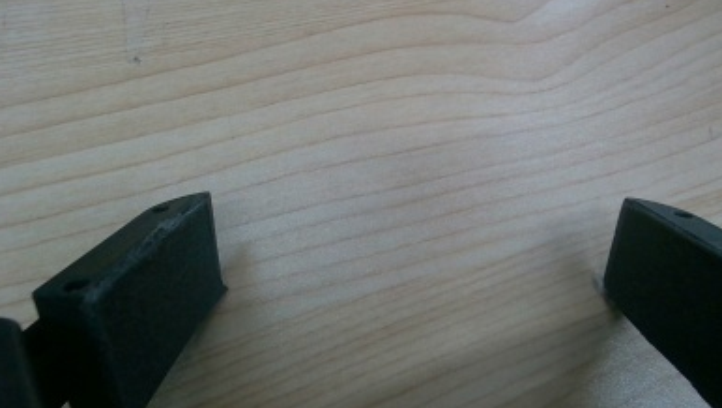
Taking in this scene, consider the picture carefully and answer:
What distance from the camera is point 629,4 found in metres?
0.132

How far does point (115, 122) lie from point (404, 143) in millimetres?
82

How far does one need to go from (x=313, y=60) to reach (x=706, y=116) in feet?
0.385

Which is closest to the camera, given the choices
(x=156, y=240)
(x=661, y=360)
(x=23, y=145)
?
(x=156, y=240)

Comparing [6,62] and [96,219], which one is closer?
[96,219]

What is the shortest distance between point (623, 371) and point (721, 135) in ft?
0.249

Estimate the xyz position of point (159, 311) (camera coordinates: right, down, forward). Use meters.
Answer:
(-0.033, 0.018, 0.068)

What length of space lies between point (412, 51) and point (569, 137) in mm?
53

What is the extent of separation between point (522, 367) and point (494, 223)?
0.112 feet

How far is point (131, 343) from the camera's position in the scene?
62 mm

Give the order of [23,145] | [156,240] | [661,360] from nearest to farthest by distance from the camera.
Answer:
[156,240], [661,360], [23,145]

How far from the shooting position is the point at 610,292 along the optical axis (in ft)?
0.302

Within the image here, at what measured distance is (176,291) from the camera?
0.236 feet

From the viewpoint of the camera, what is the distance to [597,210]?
103 mm

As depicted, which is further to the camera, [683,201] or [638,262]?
[683,201]

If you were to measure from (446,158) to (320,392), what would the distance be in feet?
0.215

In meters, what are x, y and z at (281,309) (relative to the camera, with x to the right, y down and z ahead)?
(-0.018, 0.024, 0.095)

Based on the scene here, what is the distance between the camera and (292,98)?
4.65 inches

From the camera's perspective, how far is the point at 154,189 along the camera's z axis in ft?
0.351

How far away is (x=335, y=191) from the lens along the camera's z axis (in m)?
0.106

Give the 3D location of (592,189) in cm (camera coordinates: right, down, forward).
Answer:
(6.2, -0.4, 10.5)

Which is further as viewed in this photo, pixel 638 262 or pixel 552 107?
pixel 552 107

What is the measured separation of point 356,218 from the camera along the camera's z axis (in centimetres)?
10.3
